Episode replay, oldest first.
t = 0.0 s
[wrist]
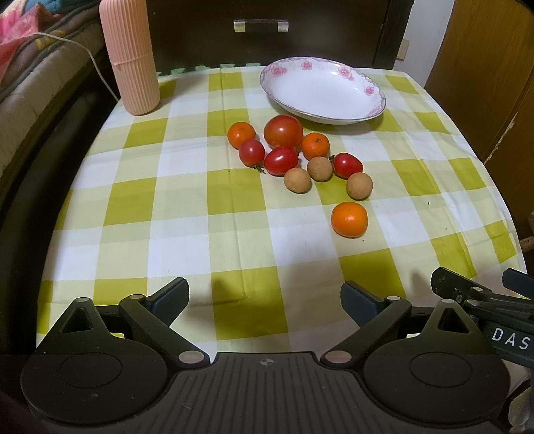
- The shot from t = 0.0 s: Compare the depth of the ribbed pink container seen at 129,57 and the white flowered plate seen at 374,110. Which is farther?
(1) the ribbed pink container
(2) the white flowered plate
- (2) the white flowered plate
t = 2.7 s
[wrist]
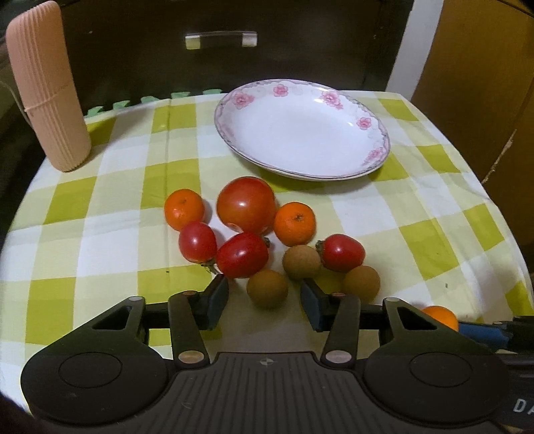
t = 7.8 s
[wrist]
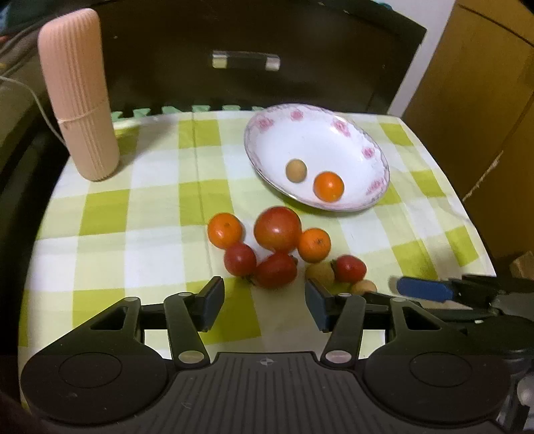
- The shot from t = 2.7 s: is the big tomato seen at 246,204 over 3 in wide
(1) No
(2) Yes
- (1) No
